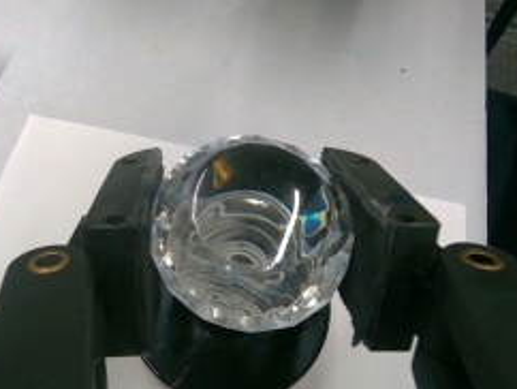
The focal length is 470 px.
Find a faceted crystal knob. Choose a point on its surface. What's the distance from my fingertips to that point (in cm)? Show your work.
Where the fingertips would meet: pixel (239, 200), depth ≈ 10.8 cm
Faceted crystal knob: pixel (251, 225), depth ≈ 9.0 cm
Ahead = object depth - fingertip depth = 9.0 - 10.8 = -1.8 cm
Right of the fingertips ≈ 0.2 cm
Down from the fingertips ≈ 0.6 cm
Total distance = √(ahead² + right² + down²) = √((-1.8)² + 0.2² + 0.6²) = 1.9 cm
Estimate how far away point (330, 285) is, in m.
0.086
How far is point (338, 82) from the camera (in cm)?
17.3
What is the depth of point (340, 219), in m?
0.089
